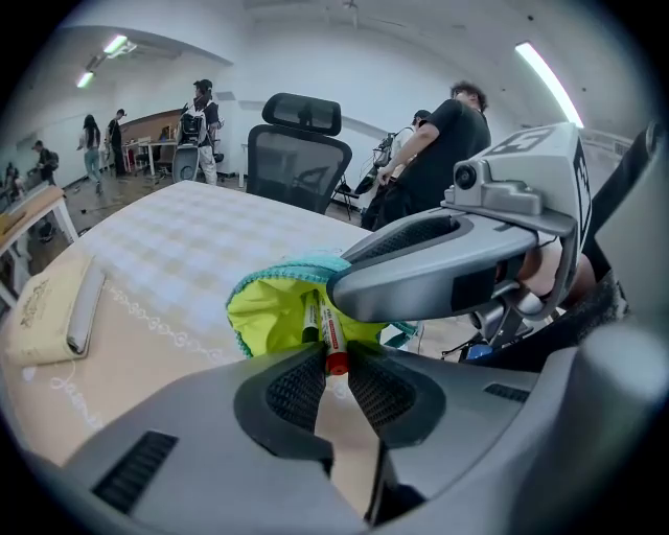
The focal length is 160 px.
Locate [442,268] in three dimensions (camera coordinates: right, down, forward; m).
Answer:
(0.053, 0.001, 0.067)

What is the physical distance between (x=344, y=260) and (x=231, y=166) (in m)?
3.509

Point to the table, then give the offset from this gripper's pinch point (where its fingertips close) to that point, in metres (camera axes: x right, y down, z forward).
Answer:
(230, 235), offset (-0.228, -0.118, 0.189)

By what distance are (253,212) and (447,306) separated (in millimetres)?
458

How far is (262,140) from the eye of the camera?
0.615 m

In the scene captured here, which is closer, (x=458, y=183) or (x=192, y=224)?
(x=458, y=183)

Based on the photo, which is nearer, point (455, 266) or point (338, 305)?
point (455, 266)

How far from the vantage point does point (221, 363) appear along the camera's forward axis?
0.461 feet

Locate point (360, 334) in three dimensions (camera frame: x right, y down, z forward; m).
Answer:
(0.016, 0.042, 0.091)

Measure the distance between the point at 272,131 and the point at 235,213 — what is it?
56.2cm

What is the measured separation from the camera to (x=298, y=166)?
70.4 cm

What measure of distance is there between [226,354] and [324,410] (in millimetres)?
129

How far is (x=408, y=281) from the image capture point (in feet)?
0.238

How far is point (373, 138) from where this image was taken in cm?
209.4

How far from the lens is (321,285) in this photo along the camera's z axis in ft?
0.312

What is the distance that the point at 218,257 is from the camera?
24.9 cm

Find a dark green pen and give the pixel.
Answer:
(308, 317)

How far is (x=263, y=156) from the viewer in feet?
2.154

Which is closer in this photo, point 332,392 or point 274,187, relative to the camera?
point 332,392
